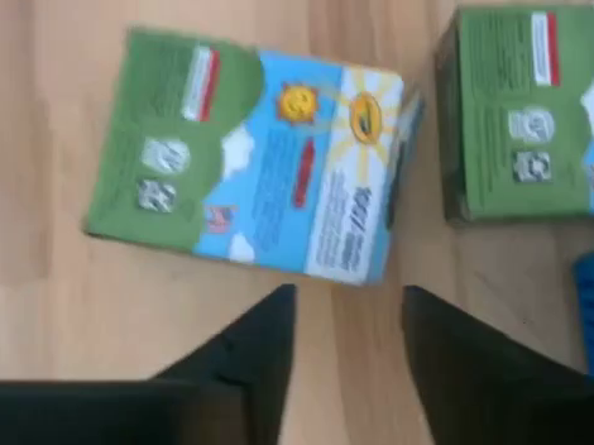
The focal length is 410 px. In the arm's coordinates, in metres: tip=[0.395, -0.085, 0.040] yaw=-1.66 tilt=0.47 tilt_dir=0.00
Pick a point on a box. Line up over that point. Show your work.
Box: at (254, 171)
Where the gripper would land: (350, 291)
Gap right in the image ≈ -0.033 m
Gap up in the image ≈ 0.040 m
Image right, in the arm's axes = (cos(yaw), sin(yaw)) = (cos(-1.66), sin(-1.66)) = (-0.089, -0.996)
Image up, in the arm's axes = (-sin(yaw), cos(yaw)) = (0.996, -0.089)
Move = gap right × image right + gap up × image up = -0.033 × (-0.089, -0.996) + 0.040 × (0.996, -0.089) = (0.043, 0.029) m
Target = tip + move = (0.395, -0.085) + (0.043, 0.029) = (0.438, -0.056) m
Distance to move = √(0.043² + 0.029²) = 0.052 m
Lined up before moving (within 0.02 m)? 0.052 ≥ 0.02, so no
